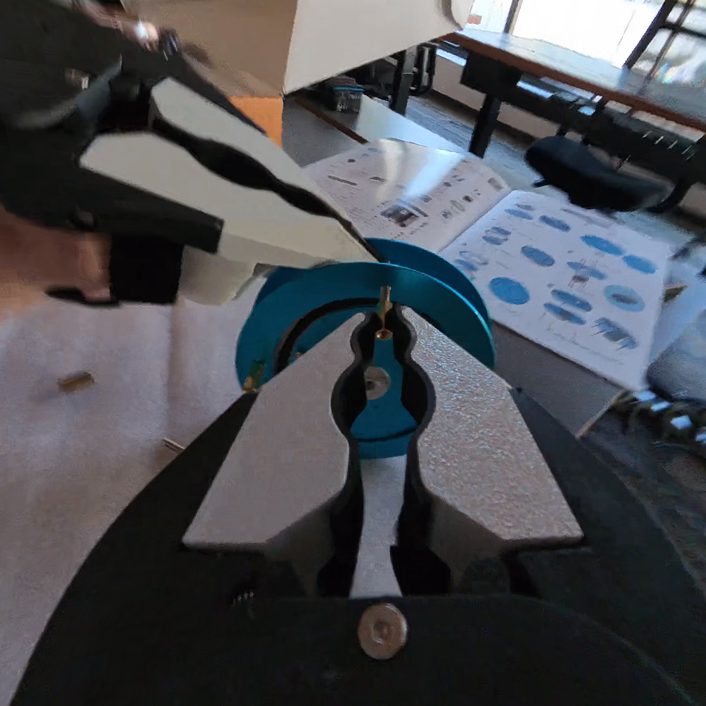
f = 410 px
**distance camera the small brass standoff at (75, 381)**
The estimated depth of the small brass standoff at (75, 381) from the camera is 24.3 cm.

**What is the distance between the camera and the grey foam mat at (36, 466)?**
From the lens, the grey foam mat at (36, 466) is about 21.1 cm away.

**Between the spot at (561, 601) and the spot at (206, 119), which is at greater depth?**
Of the spot at (561, 601) and the spot at (206, 119), the more distant from the viewpoint is the spot at (206, 119).

